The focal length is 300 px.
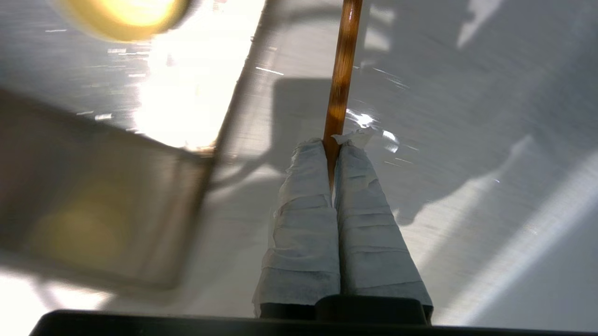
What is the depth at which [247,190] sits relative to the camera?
190 mm

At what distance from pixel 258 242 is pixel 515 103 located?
0.181 m

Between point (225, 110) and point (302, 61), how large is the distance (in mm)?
51

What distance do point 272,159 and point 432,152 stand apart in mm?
98

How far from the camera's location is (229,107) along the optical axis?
0.169 m

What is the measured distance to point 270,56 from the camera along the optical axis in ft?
0.524

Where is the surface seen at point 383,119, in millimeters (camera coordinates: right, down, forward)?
(48, -29, 173)

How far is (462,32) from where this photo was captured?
6.07 inches

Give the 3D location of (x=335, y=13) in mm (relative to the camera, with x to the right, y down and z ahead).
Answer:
(18, -81, 155)

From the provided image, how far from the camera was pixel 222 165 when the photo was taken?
18.3 centimetres

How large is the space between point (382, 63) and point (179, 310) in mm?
231

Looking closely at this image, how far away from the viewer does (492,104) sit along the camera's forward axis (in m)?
0.172

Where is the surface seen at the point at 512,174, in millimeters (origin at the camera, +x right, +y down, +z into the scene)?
(136, 4, 190)

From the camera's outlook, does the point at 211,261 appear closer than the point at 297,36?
No

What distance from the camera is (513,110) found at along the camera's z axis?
0.174m

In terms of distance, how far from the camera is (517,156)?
0.185 m

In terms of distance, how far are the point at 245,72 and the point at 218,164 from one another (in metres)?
0.057

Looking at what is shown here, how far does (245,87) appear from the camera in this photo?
0.165 metres

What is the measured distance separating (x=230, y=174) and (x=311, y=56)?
3.30 inches
